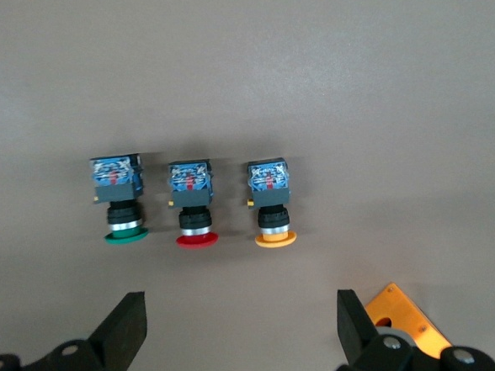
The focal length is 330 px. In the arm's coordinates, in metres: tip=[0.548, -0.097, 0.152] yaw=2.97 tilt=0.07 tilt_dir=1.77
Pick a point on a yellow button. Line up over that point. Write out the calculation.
Yellow button: pixel (273, 204)
Spot straight below the gripper: (246, 210)
Gap right in the picture ≈ 0.024 m
Gap up in the picture ≈ 0.011 m
Picture right, in the arm's axes = (cos(yaw), sin(yaw)) = (cos(2.97), sin(2.97)) = (-0.985, 0.171)
Picture up, in the arm's axes = (-sin(yaw), cos(yaw)) = (-0.171, -0.985)
Move = gap right · picture right + gap up · picture up = 0.024 · (-0.985, 0.171) + 0.011 · (-0.171, -0.985) = (-0.026, -0.007) m
New position = tip + move = (0.548, -0.097) + (-0.026, -0.007) = (0.522, -0.104) m
Length of the move = √((-0.026)² + (-0.007)²) = 0.027 m
Lined up before moving (within 0.02 m)? 0.027 ≥ 0.02, so no
